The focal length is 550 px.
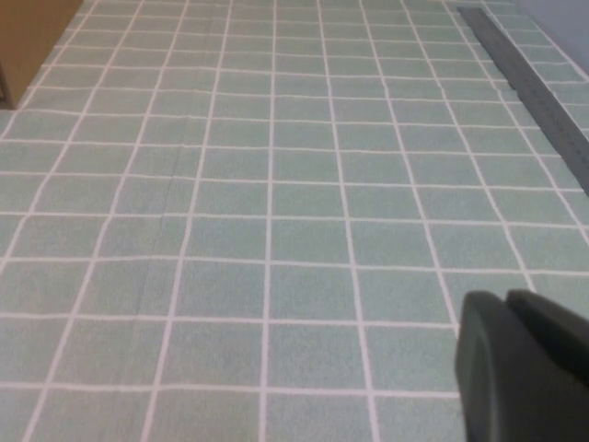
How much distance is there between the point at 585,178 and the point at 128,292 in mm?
316

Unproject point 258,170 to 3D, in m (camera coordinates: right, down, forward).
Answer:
(-0.019, -0.043, 0.382)

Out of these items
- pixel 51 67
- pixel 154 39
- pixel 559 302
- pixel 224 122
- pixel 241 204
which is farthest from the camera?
pixel 154 39

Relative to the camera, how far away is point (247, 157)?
394 mm

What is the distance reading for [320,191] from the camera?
1.207 ft

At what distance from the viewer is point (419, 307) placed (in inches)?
11.55

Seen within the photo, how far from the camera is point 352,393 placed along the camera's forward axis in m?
0.25

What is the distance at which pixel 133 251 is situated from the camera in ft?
1.04

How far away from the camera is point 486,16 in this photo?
0.63m

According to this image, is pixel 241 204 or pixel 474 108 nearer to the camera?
pixel 241 204

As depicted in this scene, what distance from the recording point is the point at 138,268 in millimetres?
306

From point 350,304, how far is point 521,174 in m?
0.18

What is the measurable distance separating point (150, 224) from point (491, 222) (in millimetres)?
211

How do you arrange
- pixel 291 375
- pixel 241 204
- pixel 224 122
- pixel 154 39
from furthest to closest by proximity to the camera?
pixel 154 39, pixel 224 122, pixel 241 204, pixel 291 375

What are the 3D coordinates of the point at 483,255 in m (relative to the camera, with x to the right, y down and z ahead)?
(0.116, 0.013, 0.327)

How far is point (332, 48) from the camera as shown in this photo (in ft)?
1.78

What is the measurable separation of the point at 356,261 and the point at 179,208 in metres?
0.12

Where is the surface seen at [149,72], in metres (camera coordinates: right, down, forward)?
(-0.119, -0.140, 0.486)

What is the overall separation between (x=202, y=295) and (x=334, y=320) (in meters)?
0.07

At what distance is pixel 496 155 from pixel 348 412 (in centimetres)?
24.9

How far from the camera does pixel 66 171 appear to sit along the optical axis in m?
0.37

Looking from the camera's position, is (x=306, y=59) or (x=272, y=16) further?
(x=272, y=16)

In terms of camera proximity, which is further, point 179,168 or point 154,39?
point 154,39
